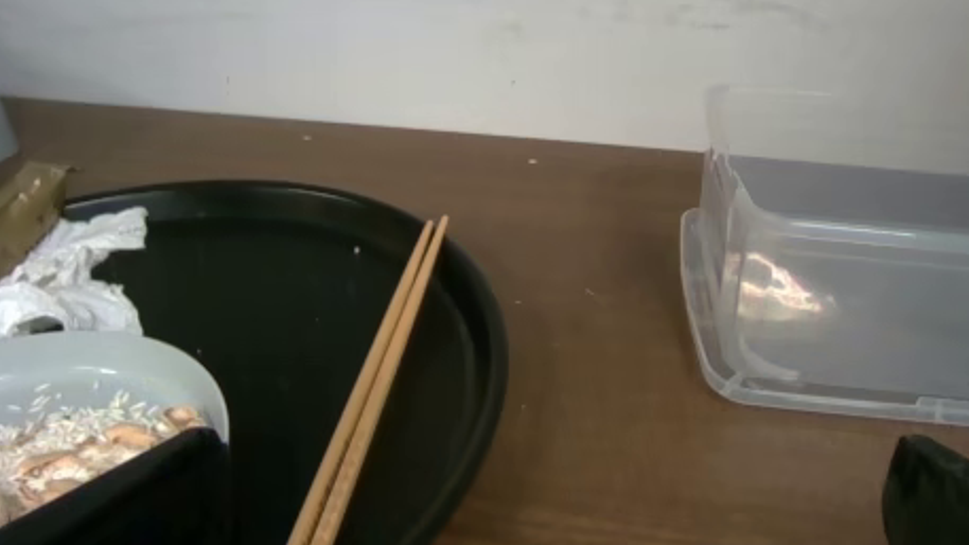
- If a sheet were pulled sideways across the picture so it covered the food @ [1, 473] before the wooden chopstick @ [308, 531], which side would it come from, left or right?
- left
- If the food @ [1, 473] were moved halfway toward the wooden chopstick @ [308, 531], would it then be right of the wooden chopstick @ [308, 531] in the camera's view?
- no
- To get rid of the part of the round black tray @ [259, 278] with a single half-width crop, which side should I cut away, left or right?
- left
